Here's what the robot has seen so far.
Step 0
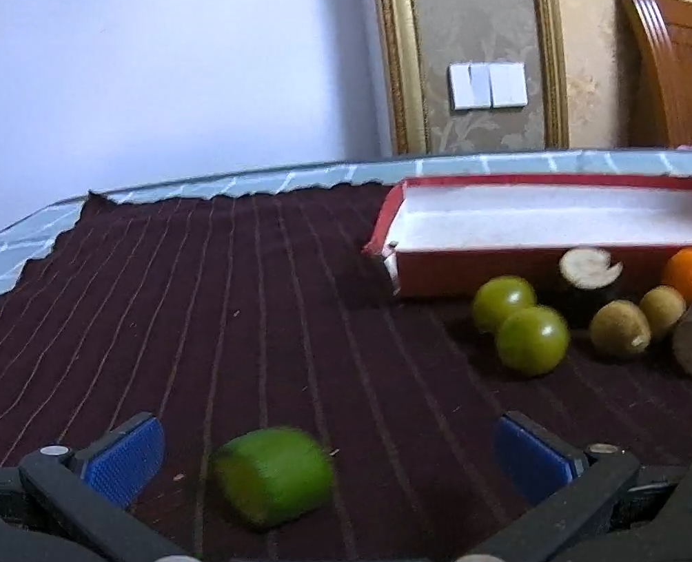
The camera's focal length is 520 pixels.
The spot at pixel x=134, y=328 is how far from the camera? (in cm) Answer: 28.0 centimeters.
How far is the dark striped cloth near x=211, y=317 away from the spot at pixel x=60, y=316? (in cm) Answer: 10.3 centimeters.
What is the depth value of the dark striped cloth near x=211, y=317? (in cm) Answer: 28.9 centimeters.
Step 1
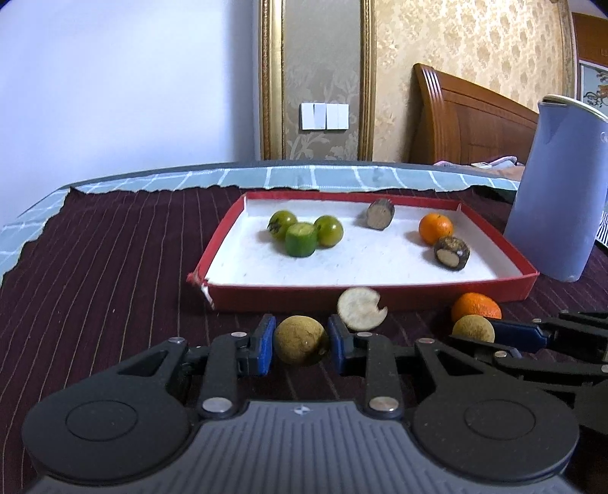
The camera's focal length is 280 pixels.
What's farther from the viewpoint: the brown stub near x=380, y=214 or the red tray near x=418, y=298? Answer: The brown stub.
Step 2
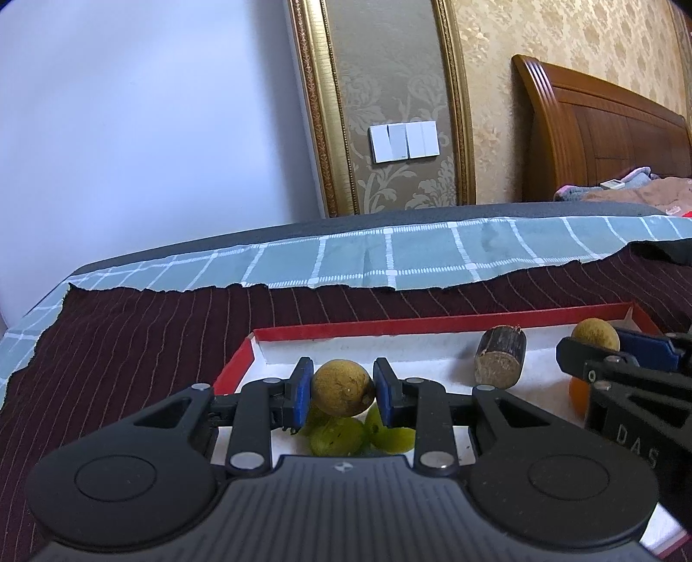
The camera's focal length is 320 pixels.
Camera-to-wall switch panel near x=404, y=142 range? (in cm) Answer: 70.6 centimeters.
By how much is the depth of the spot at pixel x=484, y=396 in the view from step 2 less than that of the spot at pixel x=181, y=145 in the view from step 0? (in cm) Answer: 91.6 centimeters.
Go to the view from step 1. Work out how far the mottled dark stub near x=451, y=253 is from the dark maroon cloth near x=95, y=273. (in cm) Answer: 39.5 centimeters.
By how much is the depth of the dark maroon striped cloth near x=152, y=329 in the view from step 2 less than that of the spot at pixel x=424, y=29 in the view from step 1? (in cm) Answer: 51.8 centimeters.
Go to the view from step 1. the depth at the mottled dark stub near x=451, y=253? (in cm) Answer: 26.7 centimeters.
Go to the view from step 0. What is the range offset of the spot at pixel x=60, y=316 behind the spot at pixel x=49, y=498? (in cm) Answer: 22.0 centimeters.
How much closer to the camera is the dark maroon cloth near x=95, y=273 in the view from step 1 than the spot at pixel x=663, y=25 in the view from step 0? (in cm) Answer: 69.7 centimeters.
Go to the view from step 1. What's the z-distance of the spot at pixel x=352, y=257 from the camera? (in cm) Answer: 29.8 centimeters.
